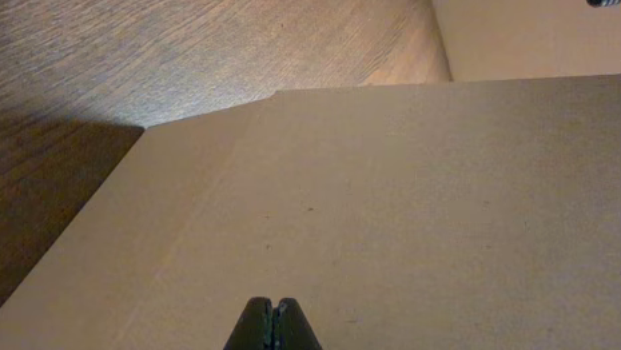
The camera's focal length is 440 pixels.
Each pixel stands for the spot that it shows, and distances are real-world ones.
Input: Measure the point at (346, 222) to the point at (305, 68), straight line. Round it. Tell me briefly.
Output: roughly 31 centimeters
Input: Measure the point at (617, 338) to the point at (482, 56), straight line. Round it. Tell me briefly.
Output: roughly 86 centimeters
Input: Measure the point at (347, 83) to the point at (242, 96), straight line. Round it. Tell me briefly.
Output: roughly 18 centimeters
Input: Say whether the point at (231, 254) is located less than 9.6 centimeters from the camera that shot this. Answer yes or no.
Output: no
Input: Find the distance between the point at (346, 222) and the camera. Round it. Tell me briefly.
Output: Depth: 13 centimeters.
Input: What depth would a depth sensor at the camera report for the point at (242, 96)? Round it. Answer in a sentence.
Output: The point at (242, 96) sits about 34 centimeters away.
Input: Tell which is farther away: the point at (305, 68) or the point at (482, 56). Answer in a sentence.
Output: The point at (482, 56), it's more distant.
